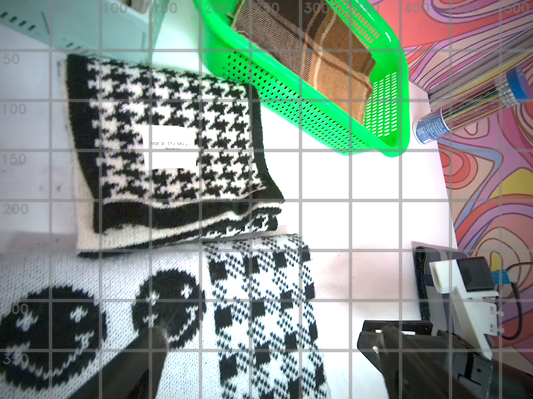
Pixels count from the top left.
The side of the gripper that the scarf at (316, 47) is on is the right.
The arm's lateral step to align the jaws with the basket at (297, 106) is 4.0 cm to the right.
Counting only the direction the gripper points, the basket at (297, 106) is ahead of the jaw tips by 30.1 cm.
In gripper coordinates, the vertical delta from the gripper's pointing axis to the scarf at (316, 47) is 13.5 cm up.
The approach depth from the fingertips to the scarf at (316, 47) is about 41.0 cm.
